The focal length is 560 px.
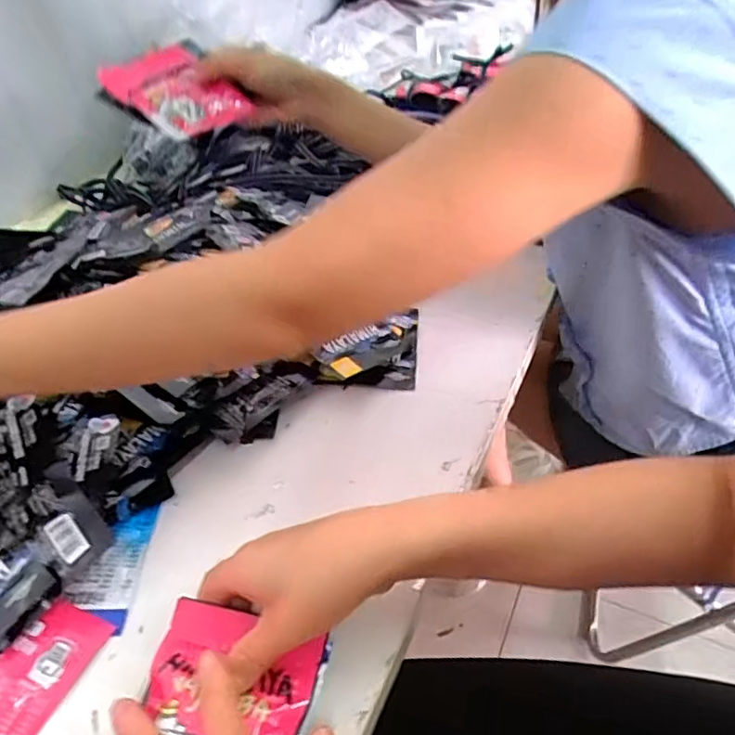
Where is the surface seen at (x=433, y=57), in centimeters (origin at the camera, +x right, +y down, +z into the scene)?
(12.5, -58.4, 105.6)

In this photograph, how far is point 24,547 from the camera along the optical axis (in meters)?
0.360

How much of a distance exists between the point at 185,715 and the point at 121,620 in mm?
99

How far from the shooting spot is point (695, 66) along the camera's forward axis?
0.296 m

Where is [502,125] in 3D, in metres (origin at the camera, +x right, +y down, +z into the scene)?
(0.075, -0.135, 0.312)

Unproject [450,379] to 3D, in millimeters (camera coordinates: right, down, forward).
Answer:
(71, 10, 481)

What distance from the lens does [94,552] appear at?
35.6cm

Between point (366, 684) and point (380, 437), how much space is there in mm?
175

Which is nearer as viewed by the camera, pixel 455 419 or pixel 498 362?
pixel 455 419

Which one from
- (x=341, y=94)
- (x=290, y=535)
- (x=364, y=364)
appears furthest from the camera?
(x=341, y=94)

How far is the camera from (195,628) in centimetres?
31.5

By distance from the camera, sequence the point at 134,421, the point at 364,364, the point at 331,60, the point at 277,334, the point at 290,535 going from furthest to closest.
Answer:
1. the point at 331,60
2. the point at 364,364
3. the point at 134,421
4. the point at 277,334
5. the point at 290,535

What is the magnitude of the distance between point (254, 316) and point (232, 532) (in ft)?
0.538

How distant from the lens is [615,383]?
54.8cm

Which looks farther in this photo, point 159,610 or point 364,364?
point 364,364

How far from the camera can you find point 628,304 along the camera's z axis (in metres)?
0.462

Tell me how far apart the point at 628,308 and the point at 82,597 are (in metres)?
0.459

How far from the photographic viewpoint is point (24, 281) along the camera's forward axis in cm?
47.6

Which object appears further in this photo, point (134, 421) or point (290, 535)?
point (134, 421)

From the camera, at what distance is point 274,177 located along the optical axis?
725mm

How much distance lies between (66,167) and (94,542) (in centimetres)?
66.1

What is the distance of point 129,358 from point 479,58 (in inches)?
37.99

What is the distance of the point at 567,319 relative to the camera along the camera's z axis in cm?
57.2
